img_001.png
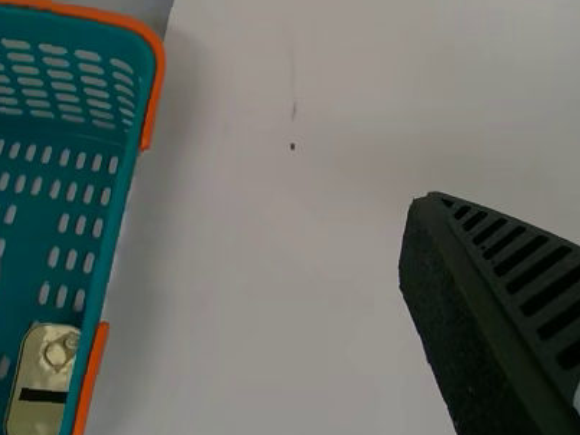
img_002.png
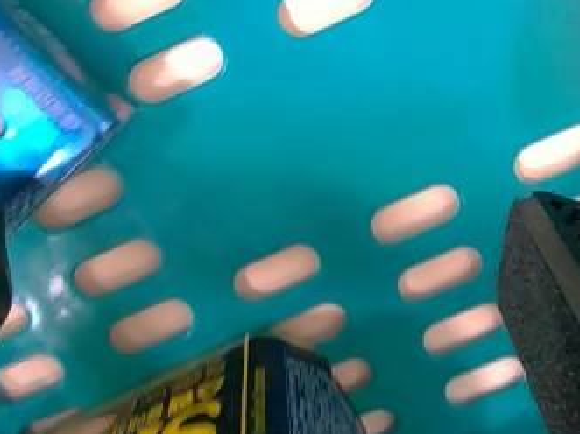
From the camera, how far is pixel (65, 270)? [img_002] Maybe 0.168 m.
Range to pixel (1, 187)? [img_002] Its depth is about 0.139 m.
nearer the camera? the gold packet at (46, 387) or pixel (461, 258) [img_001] It's pixel (461, 258).
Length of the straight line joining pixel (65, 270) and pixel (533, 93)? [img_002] My estimate is 0.119 m.
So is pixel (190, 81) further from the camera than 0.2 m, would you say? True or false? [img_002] False
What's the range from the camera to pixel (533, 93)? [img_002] About 0.155 m from the camera.
